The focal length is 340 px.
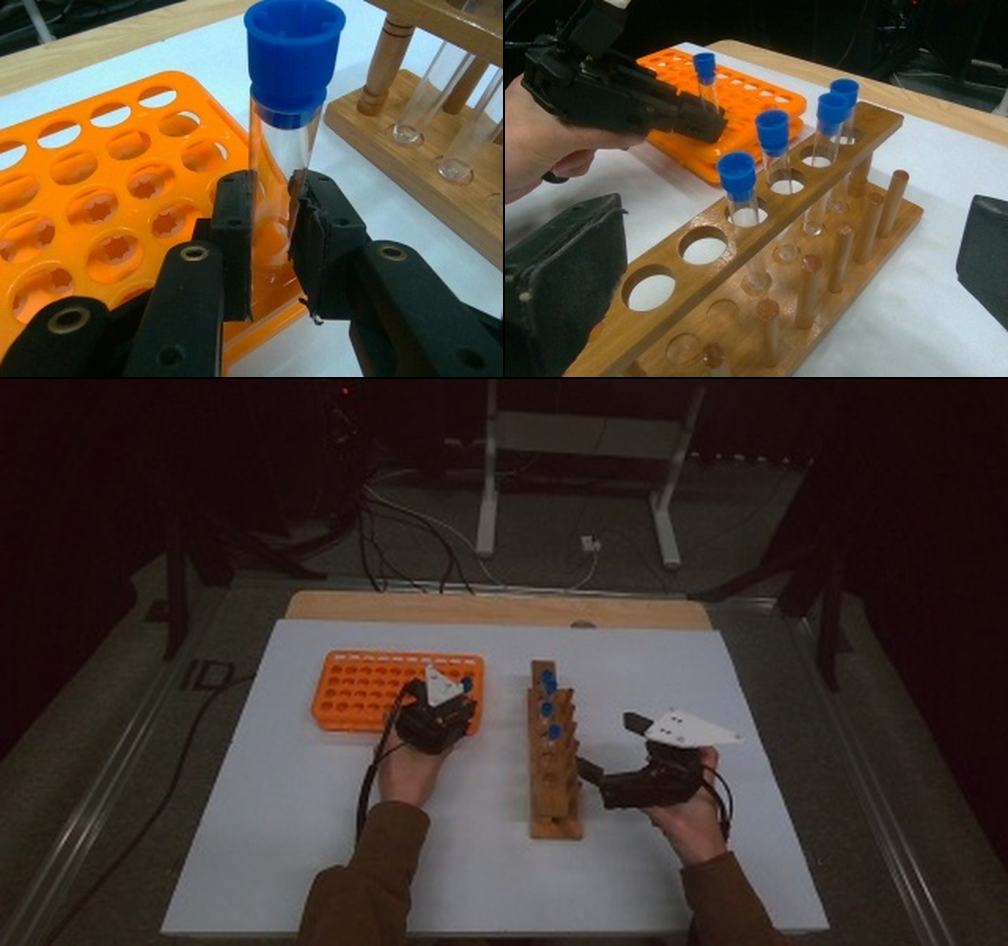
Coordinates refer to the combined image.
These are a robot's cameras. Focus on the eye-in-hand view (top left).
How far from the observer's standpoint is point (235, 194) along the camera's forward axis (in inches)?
3.60

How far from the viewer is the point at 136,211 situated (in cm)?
11.7

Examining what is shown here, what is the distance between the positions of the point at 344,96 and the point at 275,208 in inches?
6.02

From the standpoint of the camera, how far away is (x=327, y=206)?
3.20 inches

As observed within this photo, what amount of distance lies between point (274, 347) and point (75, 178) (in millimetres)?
102

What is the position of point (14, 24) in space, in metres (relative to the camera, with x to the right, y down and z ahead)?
(-1.122, -0.780, 1.573)

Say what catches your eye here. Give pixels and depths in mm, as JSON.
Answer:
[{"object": "blue-capped tube", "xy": [286, 134], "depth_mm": 59}]

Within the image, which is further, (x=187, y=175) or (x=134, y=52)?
(x=134, y=52)

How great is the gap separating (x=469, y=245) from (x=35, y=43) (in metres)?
1.813

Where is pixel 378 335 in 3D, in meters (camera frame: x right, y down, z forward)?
(0.025, 0.029, 0.068)

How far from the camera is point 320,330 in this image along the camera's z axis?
13.9 cm

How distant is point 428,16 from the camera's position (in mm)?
132

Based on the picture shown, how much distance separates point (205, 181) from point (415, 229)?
0.357 feet

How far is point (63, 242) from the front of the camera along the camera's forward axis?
0.358ft

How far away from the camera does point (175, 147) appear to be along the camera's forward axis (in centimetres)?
13.6

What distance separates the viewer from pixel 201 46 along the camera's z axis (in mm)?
272

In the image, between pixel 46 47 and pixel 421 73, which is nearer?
pixel 421 73

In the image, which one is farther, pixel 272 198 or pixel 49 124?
pixel 49 124
